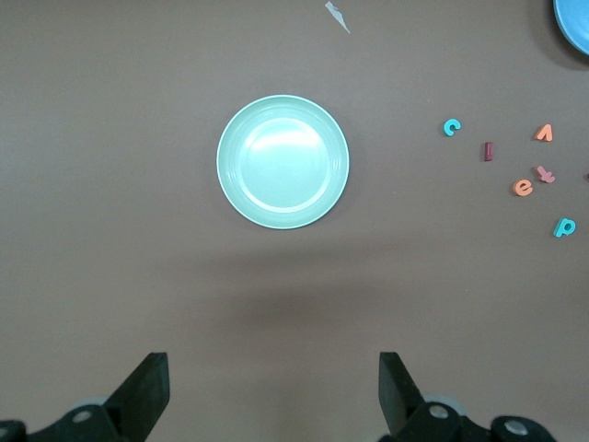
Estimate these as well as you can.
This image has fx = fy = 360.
**Question:** Looking at this photo, what's the depth of the spot at (574, 117), in centimeters? Write numbers in words.
**Answer:** Fifty-four centimetres.

**Question:** How much distance lies between the spot at (157, 413) and the spot at (140, 155), point to point, in centimeters? Write numbers in words.
**Answer:** Forty-nine centimetres.

**Question:** How much is the distance from the spot at (47, 233) to the spot at (210, 365), in centimeters? Write numbers in words.
**Answer:** Thirty-four centimetres.

**Question:** For this image, determine the depth of the spot at (210, 365). (Unit: centimeters) Write numbers in words.
**Answer:** Sixty-one centimetres.

**Question:** Looking at this photo, what's the depth of the spot at (299, 399), in centimeters? Write numbers in words.
**Answer:** Sixty-two centimetres.

**Question:** Distance from the spot at (138, 166) to the spot at (299, 399), in centimeters? Write numbers in words.
**Answer:** Forty-seven centimetres.

